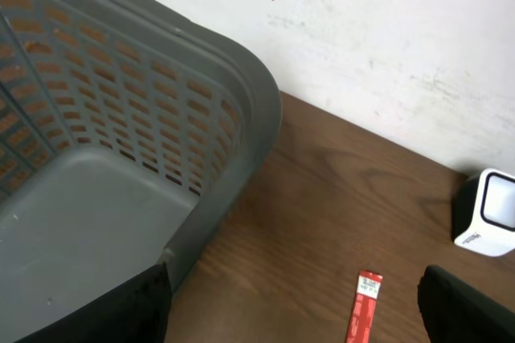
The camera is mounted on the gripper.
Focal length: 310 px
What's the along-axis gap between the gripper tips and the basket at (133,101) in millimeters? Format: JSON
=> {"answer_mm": 250}
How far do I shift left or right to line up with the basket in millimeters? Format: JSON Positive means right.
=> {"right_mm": -168}
